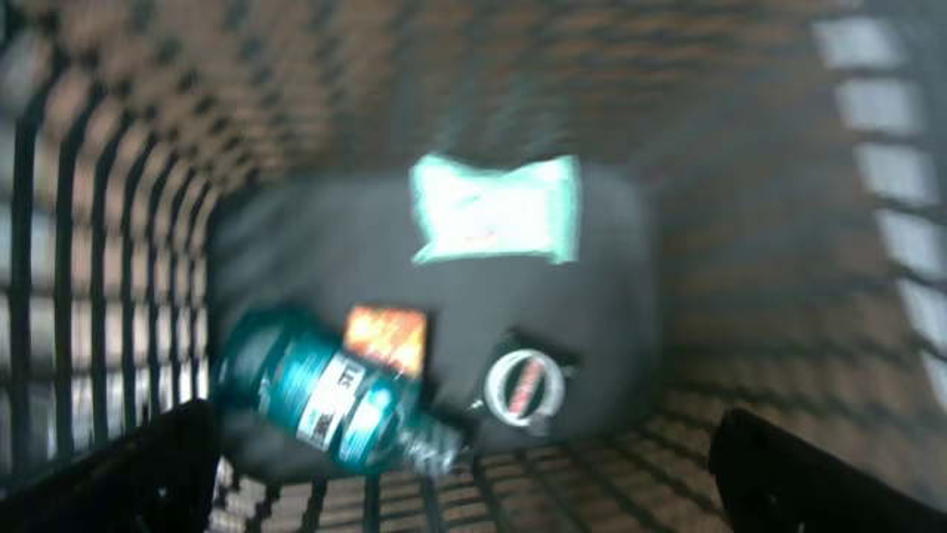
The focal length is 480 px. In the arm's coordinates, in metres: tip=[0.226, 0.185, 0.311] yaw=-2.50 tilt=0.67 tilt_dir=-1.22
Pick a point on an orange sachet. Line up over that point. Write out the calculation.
Orange sachet: at (388, 339)
Spot straight below the gripper: (395, 377)
Offset right in the picture: about -0.005 m
Offset up in the picture: about 0.026 m
Picture right, in the arm's axes = (cos(yaw), sin(yaw)) = (cos(-2.50), sin(-2.50)) = (-0.801, -0.598)
Picture up, in the arm's axes = (-sin(yaw), cos(yaw)) = (0.598, -0.801)
Move = offset right * picture right + offset up * picture up = -0.005 * (-0.801, -0.598) + 0.026 * (0.598, -0.801) = (0.020, -0.018) m
Target = tip + move = (0.226, 0.185) + (0.020, -0.018) = (0.246, 0.167) m
Length of the move = sqrt(0.020^2 + (-0.018)^2) = 0.027 m
Lined up to begin with (within 0.02 m)? 0.027 >= 0.02, so no
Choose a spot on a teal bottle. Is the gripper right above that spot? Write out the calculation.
Teal bottle: at (318, 391)
Spot straight below the gripper: (395, 377)
Offset right in the picture: about -0.050 m
Offset up in the picture: about -0.009 m
Picture right, in the arm's axes = (cos(yaw), sin(yaw)) = (cos(-2.50), sin(-2.50)) = (-0.801, -0.598)
Picture up, in the arm's axes = (-sin(yaw), cos(yaw)) = (0.598, -0.801)
Move = offset right * picture right + offset up * picture up = -0.050 * (-0.801, -0.598) + (-0.009) * (0.598, -0.801) = (0.035, 0.037) m
Target = tip + move = (0.226, 0.185) + (0.035, 0.037) = (0.261, 0.222) m
Length of the move = sqrt(0.035^2 + 0.037^2) = 0.051 m
Lined up (within 0.02 m)? 0.051 >= 0.02, so no
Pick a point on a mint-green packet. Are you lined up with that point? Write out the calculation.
Mint-green packet: at (496, 209)
Spot straight below the gripper: (395, 377)
Offset right in the picture: about 0.076 m
Offset up in the picture: about 0.130 m
Picture right, in the arm's axes = (cos(yaw), sin(yaw)) = (cos(-2.50), sin(-2.50)) = (-0.801, -0.598)
Picture up, in the arm's axes = (-sin(yaw), cos(yaw)) = (0.598, -0.801)
Move = offset right * picture right + offset up * picture up = 0.076 * (-0.801, -0.598) + 0.130 * (0.598, -0.801) = (0.017, -0.150) m
Target = tip + move = (0.226, 0.185) + (0.017, -0.150) = (0.243, 0.035) m
Length of the move = sqrt(0.017^2 + (-0.150)^2) = 0.151 m
Lined up (within 0.02 m)? 0.151 >= 0.02, so no
